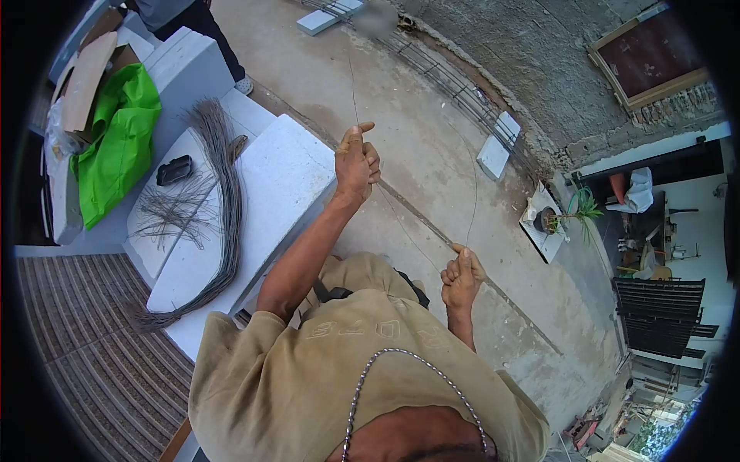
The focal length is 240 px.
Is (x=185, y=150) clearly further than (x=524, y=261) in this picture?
No

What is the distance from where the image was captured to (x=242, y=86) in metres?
1.131

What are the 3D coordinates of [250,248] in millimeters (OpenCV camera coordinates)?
(-256, 40, 424)

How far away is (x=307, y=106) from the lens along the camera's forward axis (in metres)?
1.334

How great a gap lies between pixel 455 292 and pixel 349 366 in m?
0.246

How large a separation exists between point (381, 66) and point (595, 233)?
253.0 cm

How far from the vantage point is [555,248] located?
5.456 ft

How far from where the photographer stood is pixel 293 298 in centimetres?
34.0

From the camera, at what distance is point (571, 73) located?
0.884 metres

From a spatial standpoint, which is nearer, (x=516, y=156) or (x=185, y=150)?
(x=185, y=150)

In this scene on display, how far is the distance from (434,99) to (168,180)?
166.6cm

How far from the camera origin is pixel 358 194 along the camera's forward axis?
0.352 m

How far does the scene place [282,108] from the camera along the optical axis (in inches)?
50.76

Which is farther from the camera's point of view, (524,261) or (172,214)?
(524,261)

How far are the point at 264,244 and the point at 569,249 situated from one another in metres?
2.361

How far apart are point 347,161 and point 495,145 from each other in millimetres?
1566

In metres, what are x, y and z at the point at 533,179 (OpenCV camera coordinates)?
(1.306, -0.422, 1.676)

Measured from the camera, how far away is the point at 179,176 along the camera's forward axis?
386 millimetres

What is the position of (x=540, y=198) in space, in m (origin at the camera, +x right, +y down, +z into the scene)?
(1.311, -0.245, 1.600)

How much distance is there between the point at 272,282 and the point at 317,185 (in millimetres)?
220

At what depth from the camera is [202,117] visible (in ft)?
1.303
